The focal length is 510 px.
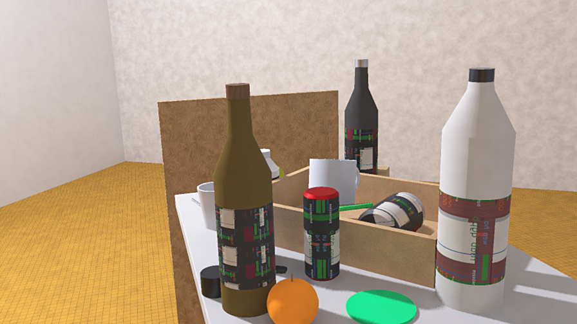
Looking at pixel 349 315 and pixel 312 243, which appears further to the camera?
pixel 312 243

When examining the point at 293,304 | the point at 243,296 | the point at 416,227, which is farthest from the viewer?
the point at 416,227

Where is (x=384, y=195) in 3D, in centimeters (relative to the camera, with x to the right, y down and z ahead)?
(19.2, 6.8, 102.6)

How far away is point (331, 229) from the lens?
740 mm

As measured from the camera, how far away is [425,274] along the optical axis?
73.1cm

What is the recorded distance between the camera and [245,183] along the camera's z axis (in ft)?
2.051

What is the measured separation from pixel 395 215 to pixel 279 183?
11.19 inches

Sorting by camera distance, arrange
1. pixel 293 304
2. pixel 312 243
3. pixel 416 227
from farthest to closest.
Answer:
pixel 416 227 > pixel 312 243 > pixel 293 304

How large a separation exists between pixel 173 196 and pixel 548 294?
106.7cm

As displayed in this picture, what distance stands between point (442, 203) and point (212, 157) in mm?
951

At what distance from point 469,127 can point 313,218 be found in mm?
252

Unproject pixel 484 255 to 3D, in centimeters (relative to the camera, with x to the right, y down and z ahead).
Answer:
(24.7, 11.8, 64.2)

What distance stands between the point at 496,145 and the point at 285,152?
100.1 cm

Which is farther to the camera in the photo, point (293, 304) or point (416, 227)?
point (416, 227)

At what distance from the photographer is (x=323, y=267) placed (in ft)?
2.463

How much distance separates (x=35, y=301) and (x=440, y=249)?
223.3cm

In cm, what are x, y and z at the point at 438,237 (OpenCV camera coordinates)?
(20.1, 10.1, 68.3)

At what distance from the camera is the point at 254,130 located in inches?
60.29

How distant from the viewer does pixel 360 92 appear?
1.123 metres

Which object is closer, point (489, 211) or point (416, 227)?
point (489, 211)

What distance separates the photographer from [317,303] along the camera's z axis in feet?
2.073

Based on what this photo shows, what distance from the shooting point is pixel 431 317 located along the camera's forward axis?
0.655 meters

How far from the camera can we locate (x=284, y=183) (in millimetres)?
1040
